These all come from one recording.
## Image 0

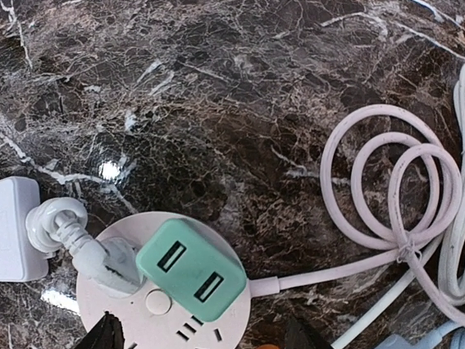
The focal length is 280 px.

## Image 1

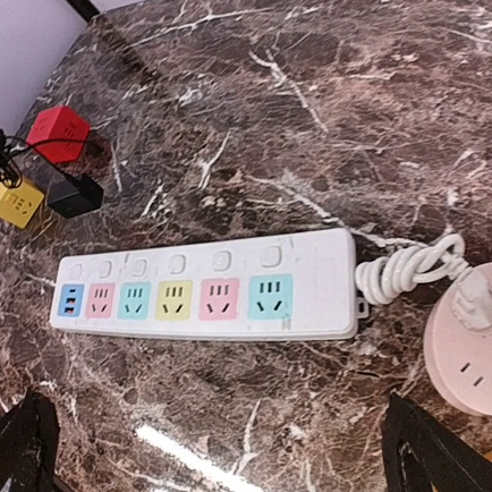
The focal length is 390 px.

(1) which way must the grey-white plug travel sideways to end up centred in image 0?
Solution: right
